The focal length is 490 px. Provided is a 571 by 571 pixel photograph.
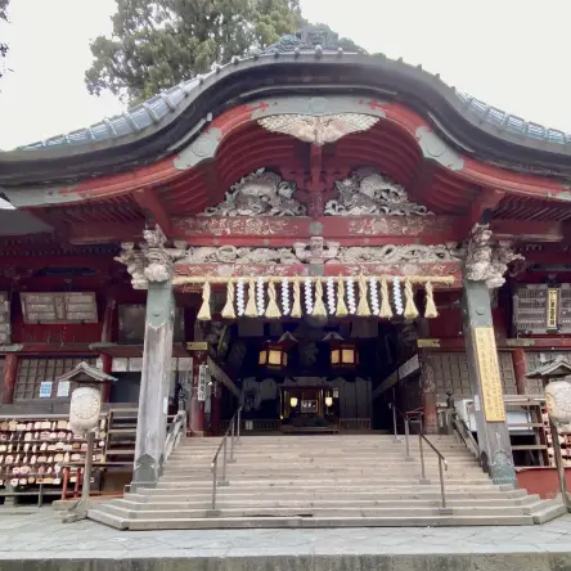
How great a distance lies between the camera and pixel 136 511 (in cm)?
641

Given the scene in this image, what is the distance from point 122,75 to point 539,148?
2042 cm

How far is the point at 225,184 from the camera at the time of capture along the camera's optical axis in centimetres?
910

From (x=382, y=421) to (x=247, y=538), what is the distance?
36.3ft

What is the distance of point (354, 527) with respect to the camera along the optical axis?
19.9 ft

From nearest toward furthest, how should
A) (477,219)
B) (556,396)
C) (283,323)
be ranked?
(556,396), (477,219), (283,323)

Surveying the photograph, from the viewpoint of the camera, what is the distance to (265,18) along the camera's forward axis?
2200 centimetres

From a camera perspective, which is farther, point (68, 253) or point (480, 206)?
point (68, 253)

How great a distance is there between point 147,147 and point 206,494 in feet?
17.5

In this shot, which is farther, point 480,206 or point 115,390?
point 115,390

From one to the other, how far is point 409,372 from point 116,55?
19.8 m

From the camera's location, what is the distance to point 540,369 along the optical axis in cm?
737

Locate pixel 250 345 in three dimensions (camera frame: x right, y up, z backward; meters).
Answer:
(-1.17, -2.03, -16.26)

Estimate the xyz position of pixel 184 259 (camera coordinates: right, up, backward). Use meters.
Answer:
(-1.78, 0.44, -8.80)

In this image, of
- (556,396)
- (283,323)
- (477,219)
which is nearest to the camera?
(556,396)

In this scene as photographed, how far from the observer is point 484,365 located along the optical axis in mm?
7876

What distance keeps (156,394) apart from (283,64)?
5.57 m

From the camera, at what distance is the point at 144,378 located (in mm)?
7823

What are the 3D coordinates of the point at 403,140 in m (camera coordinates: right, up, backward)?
(2.03, 2.46, -8.57)

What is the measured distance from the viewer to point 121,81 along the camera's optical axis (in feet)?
77.0

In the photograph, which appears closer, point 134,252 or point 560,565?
point 560,565

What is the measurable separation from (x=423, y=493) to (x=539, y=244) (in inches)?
235

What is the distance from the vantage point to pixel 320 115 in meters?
8.15
